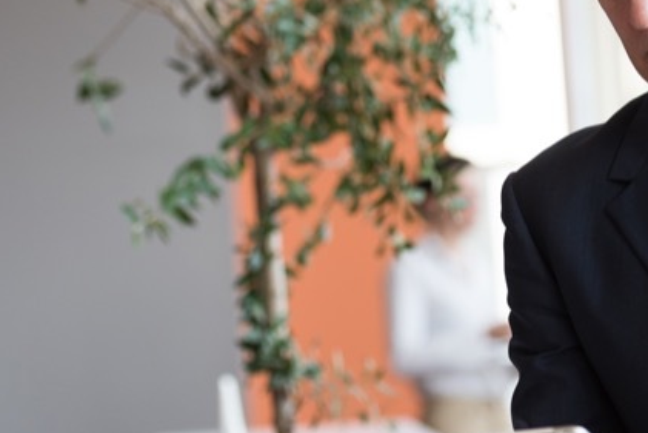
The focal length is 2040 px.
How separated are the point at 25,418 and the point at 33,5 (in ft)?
4.87

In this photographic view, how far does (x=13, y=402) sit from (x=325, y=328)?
4.85 ft

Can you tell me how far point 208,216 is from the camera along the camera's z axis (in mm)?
7404

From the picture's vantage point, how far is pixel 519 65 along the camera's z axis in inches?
498

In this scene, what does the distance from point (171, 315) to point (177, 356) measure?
0.15m

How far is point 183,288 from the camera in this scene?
7.42 m

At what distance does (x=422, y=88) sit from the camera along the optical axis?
431 centimetres

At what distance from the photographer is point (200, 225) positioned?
7404mm

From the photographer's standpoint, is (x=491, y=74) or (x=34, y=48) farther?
(x=491, y=74)

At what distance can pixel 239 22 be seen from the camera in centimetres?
421

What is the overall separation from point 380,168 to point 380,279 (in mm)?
4038

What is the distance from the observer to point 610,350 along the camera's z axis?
2.05 m

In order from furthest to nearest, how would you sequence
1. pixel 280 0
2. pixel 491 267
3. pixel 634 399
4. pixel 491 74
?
pixel 491 74, pixel 491 267, pixel 280 0, pixel 634 399

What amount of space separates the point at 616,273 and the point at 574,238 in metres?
0.07

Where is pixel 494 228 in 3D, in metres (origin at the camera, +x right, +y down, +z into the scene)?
(0.97, 0.07, 11.55)

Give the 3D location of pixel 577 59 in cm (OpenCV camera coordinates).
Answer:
(160, -99, 1275)

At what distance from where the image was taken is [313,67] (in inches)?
175

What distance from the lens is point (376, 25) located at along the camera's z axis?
4270 mm

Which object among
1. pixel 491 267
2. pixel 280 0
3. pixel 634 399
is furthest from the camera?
pixel 491 267

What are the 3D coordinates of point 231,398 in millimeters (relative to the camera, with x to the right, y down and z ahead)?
(-244, 480, 5463)

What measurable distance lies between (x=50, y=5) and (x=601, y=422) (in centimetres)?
552

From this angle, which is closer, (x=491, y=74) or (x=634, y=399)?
(x=634, y=399)
